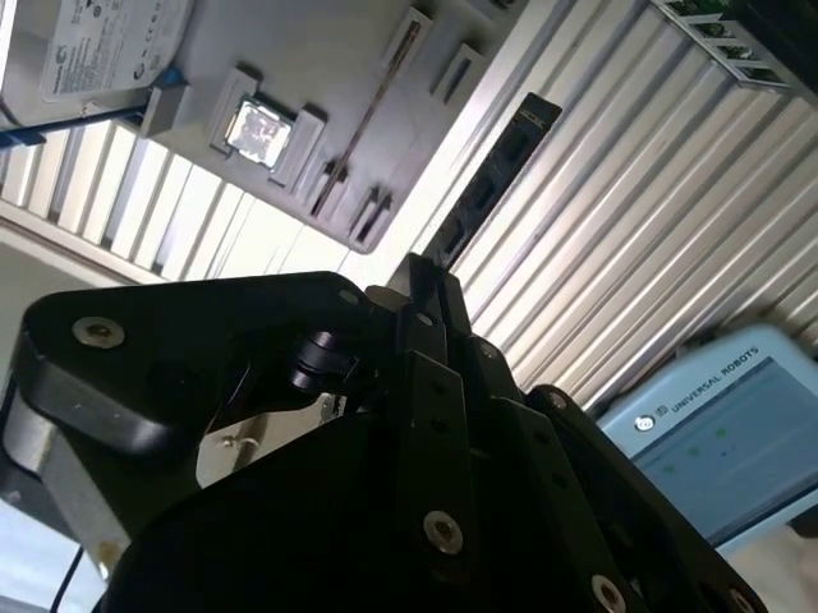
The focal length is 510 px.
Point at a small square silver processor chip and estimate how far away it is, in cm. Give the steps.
Pixel: (260, 130)
Edges: (232, 120), (284, 146)
Size in pixels = √((284 - 232)² + (146 - 120)²) = 58 px
True size ≈ 3.6 cm
Depth = focal length · true size / size in pixels = 510 · 3.6 / 58 = 31.7 cm
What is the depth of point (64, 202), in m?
0.370
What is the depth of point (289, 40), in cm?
30.9
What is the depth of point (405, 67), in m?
0.314
